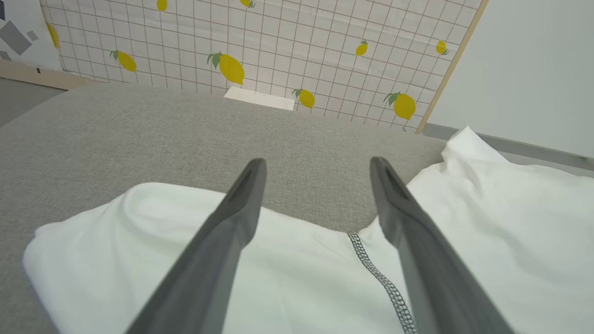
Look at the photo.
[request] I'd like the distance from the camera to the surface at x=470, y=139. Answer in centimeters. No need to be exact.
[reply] 34 centimeters
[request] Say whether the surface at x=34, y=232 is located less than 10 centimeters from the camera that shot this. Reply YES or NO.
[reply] NO
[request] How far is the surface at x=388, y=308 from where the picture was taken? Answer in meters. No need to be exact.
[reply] 0.18 meters
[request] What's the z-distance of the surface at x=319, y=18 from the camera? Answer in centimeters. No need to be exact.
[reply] 71 centimeters
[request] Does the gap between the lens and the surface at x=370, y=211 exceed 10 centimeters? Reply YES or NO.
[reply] YES
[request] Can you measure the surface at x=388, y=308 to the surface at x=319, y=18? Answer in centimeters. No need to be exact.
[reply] 74 centimeters
